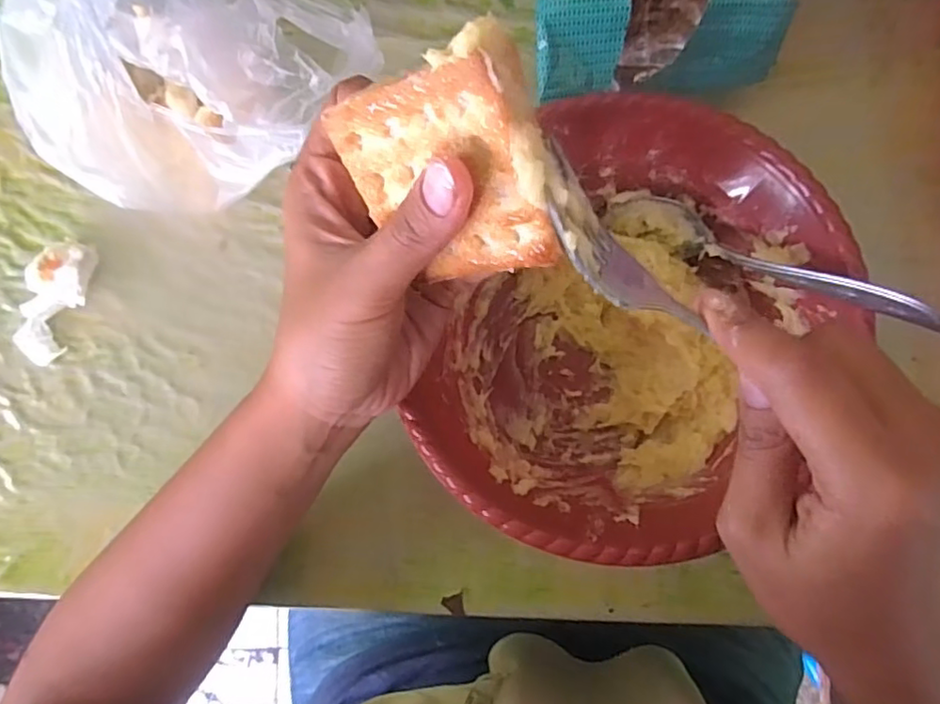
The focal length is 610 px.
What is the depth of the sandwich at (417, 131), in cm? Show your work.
Endpoints: (431, 50), (545, 266)
Actual span ≈ 7.6 cm
Span in the image = sqrt((545 - 431)^2 + (266 - 50)^2) = 244 px
Distance = focal length * actual span / span in the image = 610 * 7.6 / 244 = 19.0 cm
